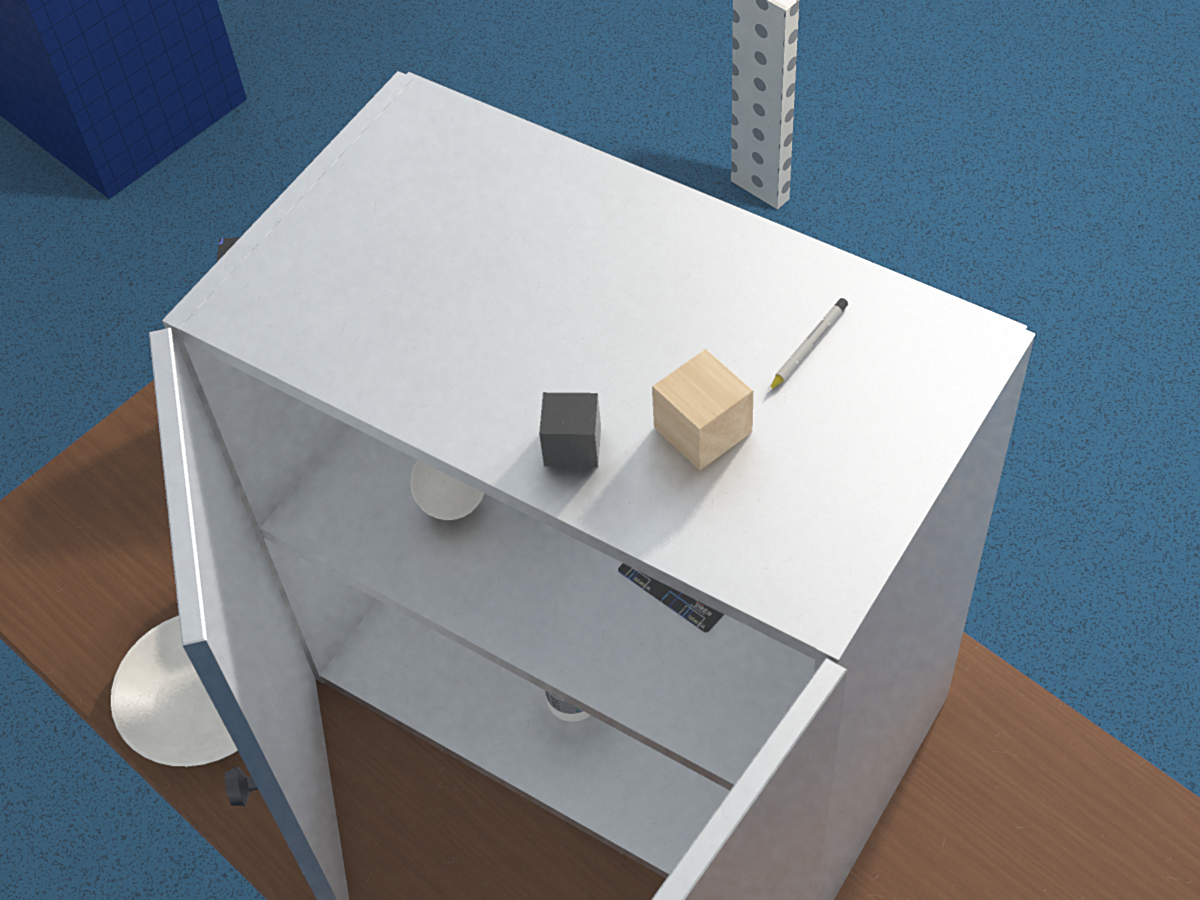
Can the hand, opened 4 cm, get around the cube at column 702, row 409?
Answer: No.
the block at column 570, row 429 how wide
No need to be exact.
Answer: Somewhere near 4 cm.
